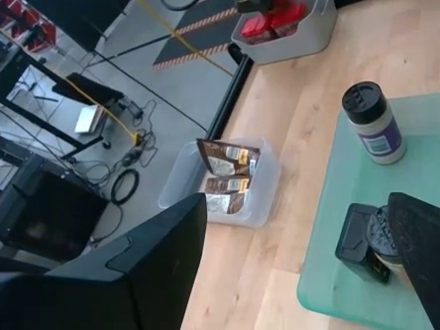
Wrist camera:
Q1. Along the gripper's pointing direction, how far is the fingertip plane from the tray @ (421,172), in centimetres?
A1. 26.0

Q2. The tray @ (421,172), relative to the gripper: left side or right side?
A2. right

